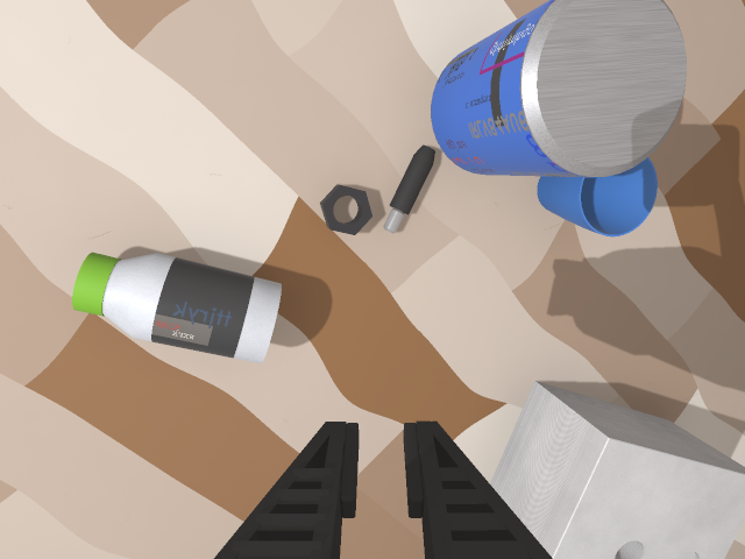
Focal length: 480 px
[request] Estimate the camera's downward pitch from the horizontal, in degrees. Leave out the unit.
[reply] 72
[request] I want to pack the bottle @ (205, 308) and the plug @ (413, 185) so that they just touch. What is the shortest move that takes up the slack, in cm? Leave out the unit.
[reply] 6.9
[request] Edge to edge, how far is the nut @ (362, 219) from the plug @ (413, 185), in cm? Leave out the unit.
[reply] 1.0
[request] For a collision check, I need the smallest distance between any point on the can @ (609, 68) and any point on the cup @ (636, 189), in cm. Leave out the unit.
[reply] 0.9
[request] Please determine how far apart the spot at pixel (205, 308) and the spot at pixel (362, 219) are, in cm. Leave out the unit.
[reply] 9.8
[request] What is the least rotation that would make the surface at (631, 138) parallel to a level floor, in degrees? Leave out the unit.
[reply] 0
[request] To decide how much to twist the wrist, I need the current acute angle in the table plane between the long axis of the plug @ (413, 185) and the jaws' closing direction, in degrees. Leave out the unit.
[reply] 63
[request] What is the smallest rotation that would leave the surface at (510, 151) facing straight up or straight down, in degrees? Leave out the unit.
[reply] 90
